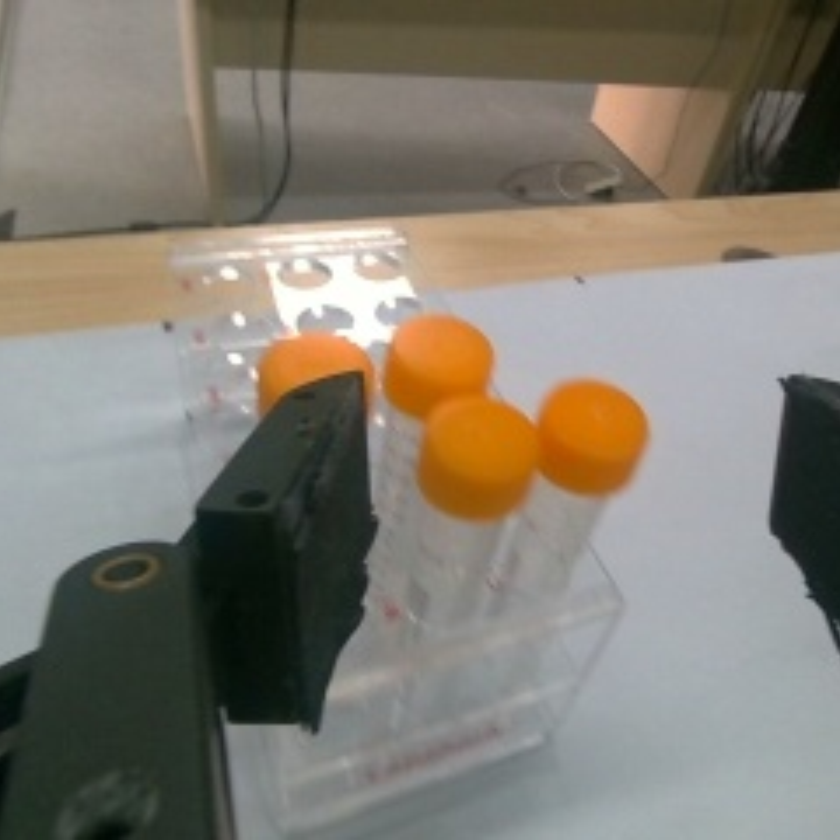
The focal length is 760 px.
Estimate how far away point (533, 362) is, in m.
0.34
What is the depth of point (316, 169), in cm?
182.6
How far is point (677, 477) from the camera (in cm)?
30.5
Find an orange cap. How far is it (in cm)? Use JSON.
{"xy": [477, 449], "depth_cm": 12.8}
